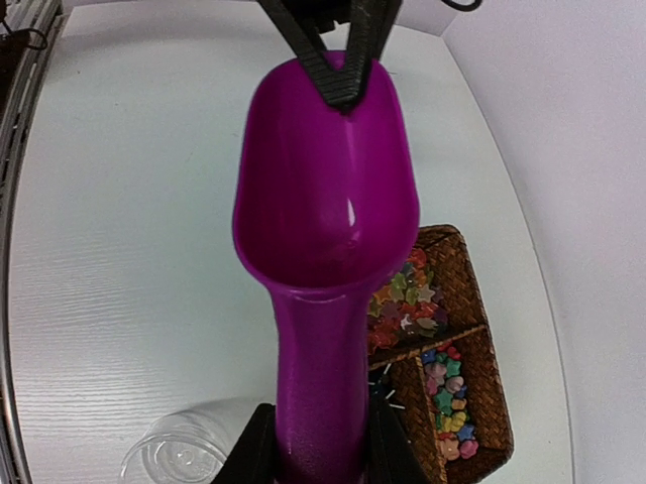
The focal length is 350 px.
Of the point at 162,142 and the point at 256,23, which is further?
the point at 256,23

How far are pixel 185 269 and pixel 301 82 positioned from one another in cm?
23.4

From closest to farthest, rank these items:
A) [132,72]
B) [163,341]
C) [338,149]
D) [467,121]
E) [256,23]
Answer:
[338,149]
[163,341]
[132,72]
[256,23]
[467,121]

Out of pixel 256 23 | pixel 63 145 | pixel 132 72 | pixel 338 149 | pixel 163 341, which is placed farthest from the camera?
pixel 256 23

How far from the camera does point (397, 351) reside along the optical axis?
305 mm

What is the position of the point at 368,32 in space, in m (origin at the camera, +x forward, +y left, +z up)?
(0.130, -0.023, 0.091)

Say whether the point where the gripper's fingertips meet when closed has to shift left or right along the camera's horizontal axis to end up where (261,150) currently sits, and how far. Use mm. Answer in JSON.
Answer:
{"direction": "left", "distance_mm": 20}

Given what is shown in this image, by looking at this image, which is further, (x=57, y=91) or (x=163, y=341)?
(x=57, y=91)

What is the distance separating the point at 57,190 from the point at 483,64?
0.71m

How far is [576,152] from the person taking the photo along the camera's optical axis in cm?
41.5

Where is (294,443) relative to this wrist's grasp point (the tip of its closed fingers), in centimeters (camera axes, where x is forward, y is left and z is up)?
(-2.3, 0.4, 0.6)

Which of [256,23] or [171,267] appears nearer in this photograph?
[171,267]

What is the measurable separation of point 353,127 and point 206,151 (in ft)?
0.88

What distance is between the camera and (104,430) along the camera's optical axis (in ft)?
0.80

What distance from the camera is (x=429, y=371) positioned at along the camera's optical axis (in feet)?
1.09

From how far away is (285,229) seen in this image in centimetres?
12.8

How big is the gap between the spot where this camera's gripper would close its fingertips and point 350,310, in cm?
4.0

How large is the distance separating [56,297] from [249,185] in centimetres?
28.2

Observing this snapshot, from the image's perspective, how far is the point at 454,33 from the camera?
0.60 metres

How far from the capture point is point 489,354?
0.31 m

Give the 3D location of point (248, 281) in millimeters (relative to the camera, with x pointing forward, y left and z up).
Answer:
(336, 66, -38)

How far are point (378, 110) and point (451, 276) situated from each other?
26.9 centimetres

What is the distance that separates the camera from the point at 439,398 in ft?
1.06

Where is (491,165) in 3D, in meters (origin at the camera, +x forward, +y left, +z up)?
(0.520, -0.292, 0.128)

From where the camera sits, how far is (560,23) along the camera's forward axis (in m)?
0.38

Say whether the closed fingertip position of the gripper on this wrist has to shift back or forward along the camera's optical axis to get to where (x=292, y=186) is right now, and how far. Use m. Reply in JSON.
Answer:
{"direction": "forward", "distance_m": 0.042}

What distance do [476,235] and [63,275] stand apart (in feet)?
1.67
